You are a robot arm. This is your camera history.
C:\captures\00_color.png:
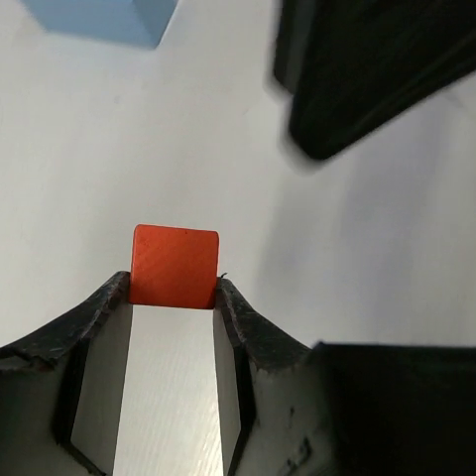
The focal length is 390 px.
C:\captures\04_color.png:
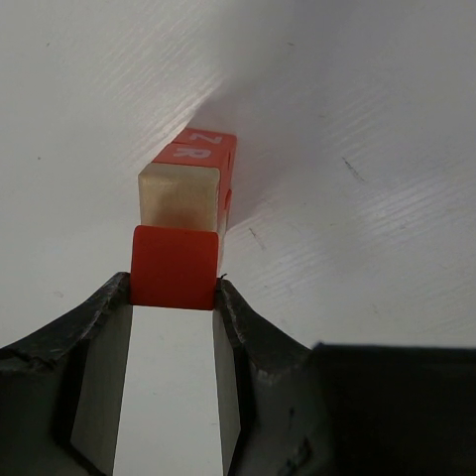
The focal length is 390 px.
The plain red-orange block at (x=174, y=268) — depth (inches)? 5.3
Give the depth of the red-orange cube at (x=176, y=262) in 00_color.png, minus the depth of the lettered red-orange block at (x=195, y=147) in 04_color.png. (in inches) -1.6
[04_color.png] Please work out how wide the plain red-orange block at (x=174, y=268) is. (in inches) 1.1
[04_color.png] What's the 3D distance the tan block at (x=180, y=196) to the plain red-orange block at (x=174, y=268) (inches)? 1.1
